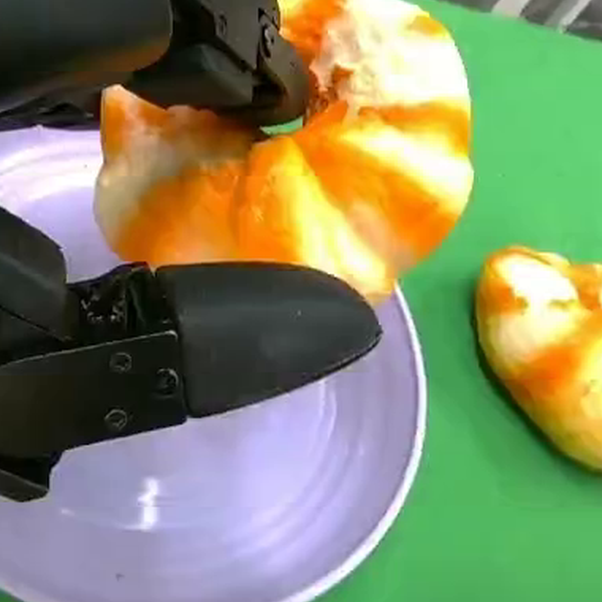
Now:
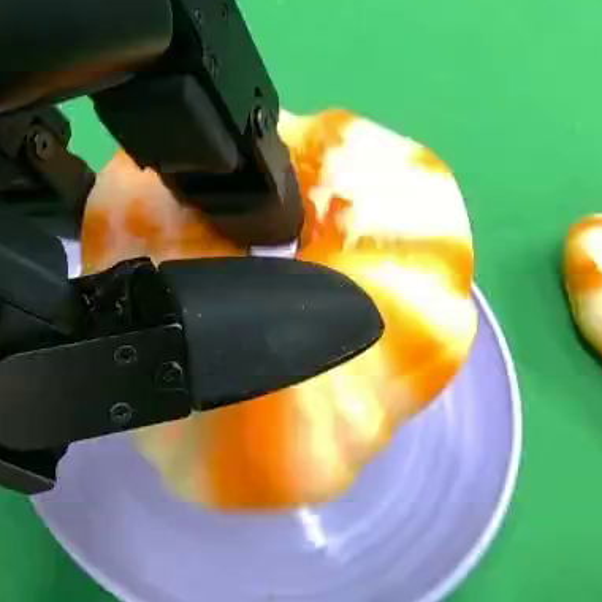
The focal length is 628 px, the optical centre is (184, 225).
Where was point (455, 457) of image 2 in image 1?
[350, 454]
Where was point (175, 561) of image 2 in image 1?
[18, 517]
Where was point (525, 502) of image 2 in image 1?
[412, 516]
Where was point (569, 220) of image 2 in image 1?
[484, 255]
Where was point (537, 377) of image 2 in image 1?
[439, 394]
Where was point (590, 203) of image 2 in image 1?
[504, 244]
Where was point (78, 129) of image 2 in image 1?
hidden
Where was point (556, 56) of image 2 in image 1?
[489, 111]
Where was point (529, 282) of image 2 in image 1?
[442, 303]
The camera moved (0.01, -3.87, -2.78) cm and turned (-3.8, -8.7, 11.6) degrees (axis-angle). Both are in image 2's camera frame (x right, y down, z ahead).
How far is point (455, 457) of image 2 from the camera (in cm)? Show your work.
Match in image 1: (350, 454)
Lens distortion: small
With the camera's turn undone = (350, 454) rotated by (3.8, 8.7, -11.6) degrees = (493, 371)
Parallax in y = 371 - 457 = -86 px
Pixels from centre = 371 - 225 = 146 px
Depth = (focal length × move down - pixels from centre × move ahead) / parallax = (628 × (-3.87) - 146 × (-2.78)) / (-86) = (-2430.36 - (-405.88)) / (-86) = -2024.48 / (-86) = 23.5 cm
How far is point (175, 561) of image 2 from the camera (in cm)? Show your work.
Match in image 1: (18, 517)
Lens distortion: small
With the camera's turn undone = (18, 517) rotated by (3.8, 8.7, -11.6) degrees = (174, 479)
Parallax in y = 479 - 561 = -82 px
Pixels from centre = 479 - 225 = 254 px
Depth = (focal length × move down - pixels from centre × move ahead) / parallax = (628 × (-3.87) - 254 × (-2.78)) / (-82) = (-2430.36 - (-706.12)) / (-82) = -1724.24 / (-82) = 21.0 cm
